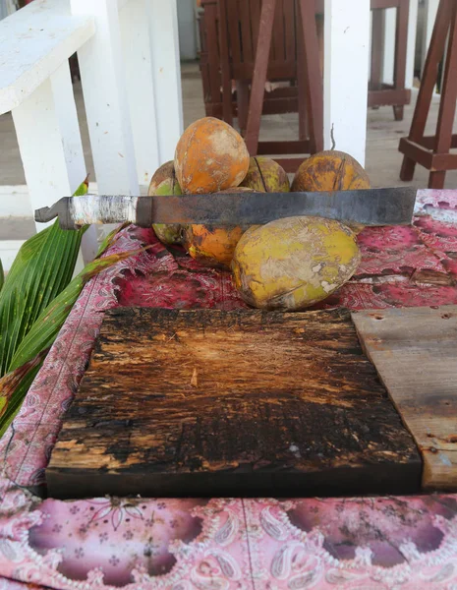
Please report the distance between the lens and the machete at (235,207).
142.4cm.
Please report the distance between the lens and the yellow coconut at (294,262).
135.7cm.
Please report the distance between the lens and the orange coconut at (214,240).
150.2cm.
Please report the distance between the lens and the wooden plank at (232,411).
113.9cm.
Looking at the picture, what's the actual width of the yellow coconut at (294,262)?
14.5cm.
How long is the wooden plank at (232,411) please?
43.1cm.
